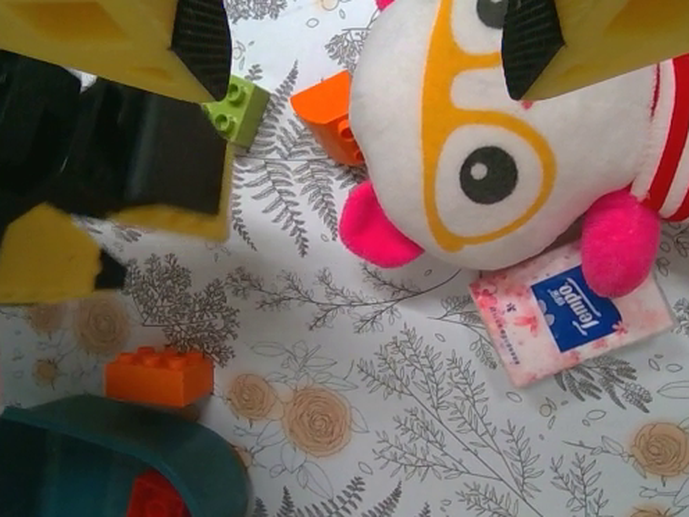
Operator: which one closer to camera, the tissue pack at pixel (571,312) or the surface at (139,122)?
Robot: surface at (139,122)
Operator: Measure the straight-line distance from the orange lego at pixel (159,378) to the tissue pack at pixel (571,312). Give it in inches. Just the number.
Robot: 8.3
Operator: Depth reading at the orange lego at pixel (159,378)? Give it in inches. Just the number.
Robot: 11.4
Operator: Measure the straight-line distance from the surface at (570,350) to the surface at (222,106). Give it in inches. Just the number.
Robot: 8.1
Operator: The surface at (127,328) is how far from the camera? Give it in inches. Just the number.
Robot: 13.1
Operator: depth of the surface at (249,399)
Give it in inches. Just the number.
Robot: 12.2
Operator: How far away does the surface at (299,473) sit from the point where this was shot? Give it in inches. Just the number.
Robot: 12.0
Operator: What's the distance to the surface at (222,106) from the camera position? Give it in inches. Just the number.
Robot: 11.1
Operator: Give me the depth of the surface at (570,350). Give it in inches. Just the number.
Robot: 9.1
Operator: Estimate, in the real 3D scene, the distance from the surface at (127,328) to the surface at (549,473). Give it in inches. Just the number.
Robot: 9.9
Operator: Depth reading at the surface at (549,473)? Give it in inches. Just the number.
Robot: 10.3
